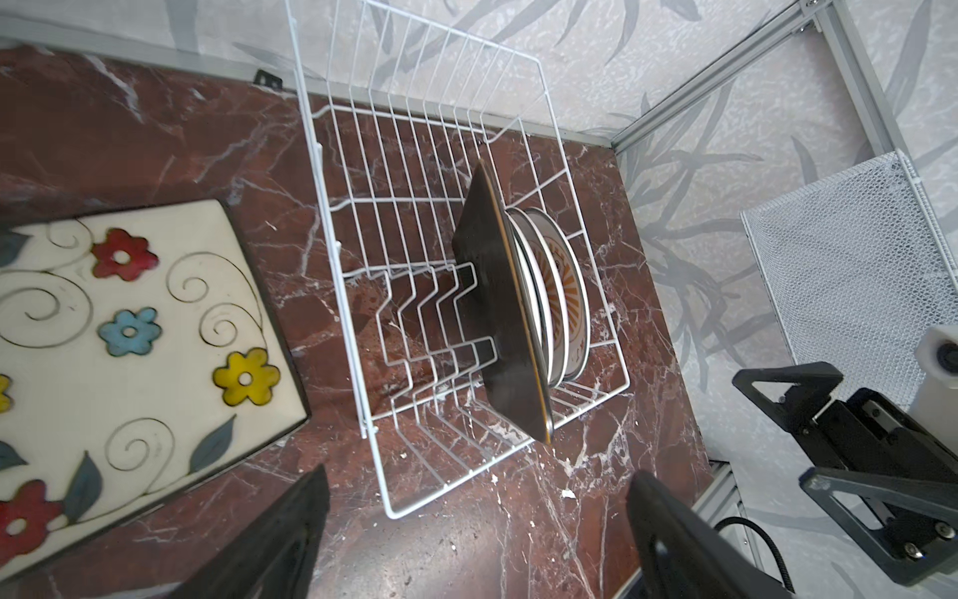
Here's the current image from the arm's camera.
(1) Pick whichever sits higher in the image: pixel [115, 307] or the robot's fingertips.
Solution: pixel [115, 307]
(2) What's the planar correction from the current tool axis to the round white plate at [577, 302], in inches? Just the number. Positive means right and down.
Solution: 3.8, 2.2
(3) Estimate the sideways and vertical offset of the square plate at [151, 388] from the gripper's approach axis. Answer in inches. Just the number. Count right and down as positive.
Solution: -10.3, 3.7
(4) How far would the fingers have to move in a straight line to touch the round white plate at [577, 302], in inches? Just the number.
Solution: 9.6
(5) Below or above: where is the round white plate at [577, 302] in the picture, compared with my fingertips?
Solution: above
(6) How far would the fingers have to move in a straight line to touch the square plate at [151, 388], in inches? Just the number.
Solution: 12.5
